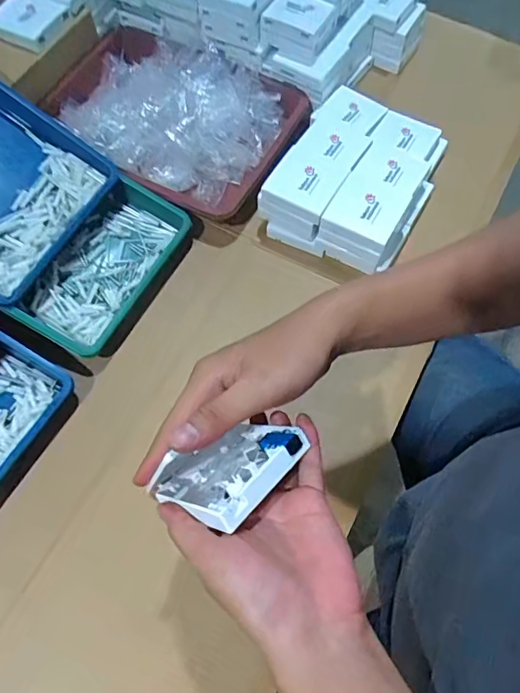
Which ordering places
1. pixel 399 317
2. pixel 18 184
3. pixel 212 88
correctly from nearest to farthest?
1. pixel 399 317
2. pixel 18 184
3. pixel 212 88

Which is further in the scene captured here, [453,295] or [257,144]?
[257,144]

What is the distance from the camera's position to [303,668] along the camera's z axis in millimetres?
256

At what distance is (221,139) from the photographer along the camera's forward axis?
693 mm

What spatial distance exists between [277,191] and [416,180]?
0.615ft

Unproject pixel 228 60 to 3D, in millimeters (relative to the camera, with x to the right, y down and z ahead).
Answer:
(-46, -415, 710)

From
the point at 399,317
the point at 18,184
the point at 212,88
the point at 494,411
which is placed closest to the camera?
the point at 399,317

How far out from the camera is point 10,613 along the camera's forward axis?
50.7cm

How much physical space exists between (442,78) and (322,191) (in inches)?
19.85

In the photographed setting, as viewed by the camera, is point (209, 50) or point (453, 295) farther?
point (209, 50)

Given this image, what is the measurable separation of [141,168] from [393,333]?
1.553 ft

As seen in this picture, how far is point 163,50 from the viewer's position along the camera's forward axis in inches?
28.55

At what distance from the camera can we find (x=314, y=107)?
71.2 cm

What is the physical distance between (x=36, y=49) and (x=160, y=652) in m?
0.78

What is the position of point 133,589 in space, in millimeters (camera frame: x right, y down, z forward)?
(-147, 284, 570)

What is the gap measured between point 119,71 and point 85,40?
0.06 metres

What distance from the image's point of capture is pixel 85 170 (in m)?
0.63

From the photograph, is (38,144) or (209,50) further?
(209,50)

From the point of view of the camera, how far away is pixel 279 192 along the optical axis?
604 mm

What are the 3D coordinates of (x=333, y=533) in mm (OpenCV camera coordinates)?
(46, 118, 310)

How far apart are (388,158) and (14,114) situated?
0.49 meters

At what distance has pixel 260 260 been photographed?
0.67 metres

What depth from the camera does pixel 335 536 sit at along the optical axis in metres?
0.31
